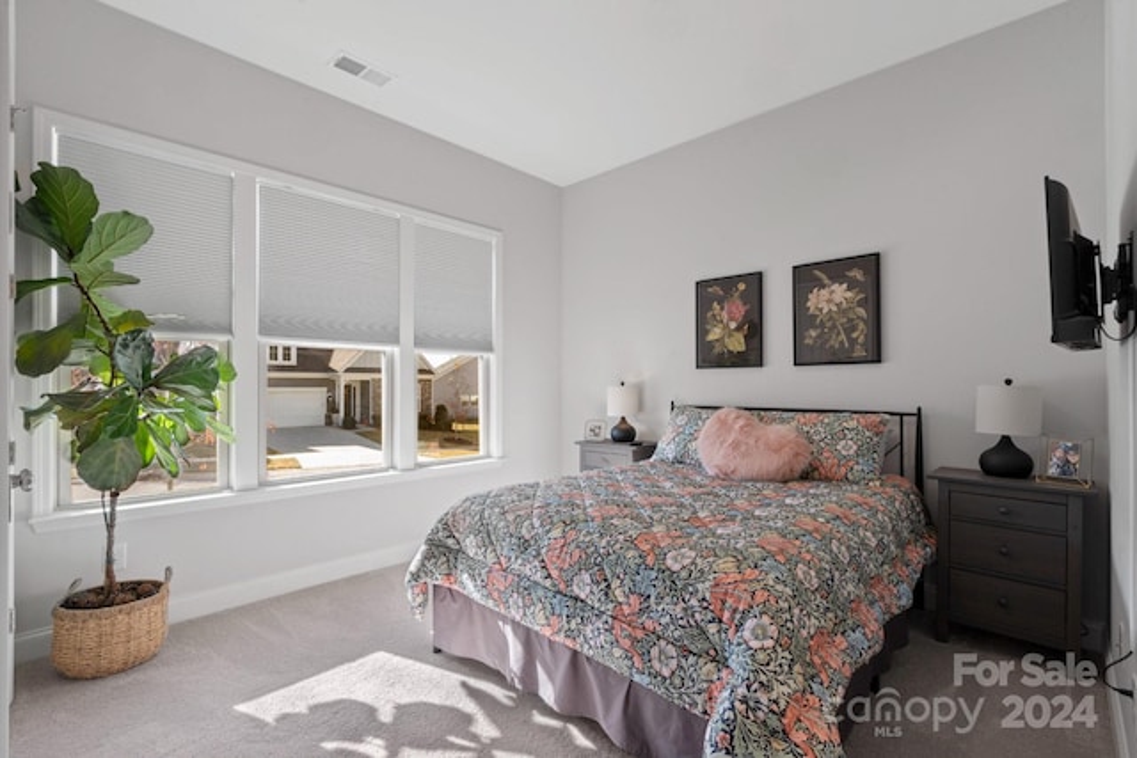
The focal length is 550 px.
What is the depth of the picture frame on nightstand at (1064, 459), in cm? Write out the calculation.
Edges: (1036, 475), (1092, 474)
True size ≈ 25.5 cm
Size in pixels = √((1092 - 1036)² + (475 - 474)²) = 56 px
Distance from the camera = focal length · true size / size in pixels = 550 · 25.5 / 56 = 250.4 cm
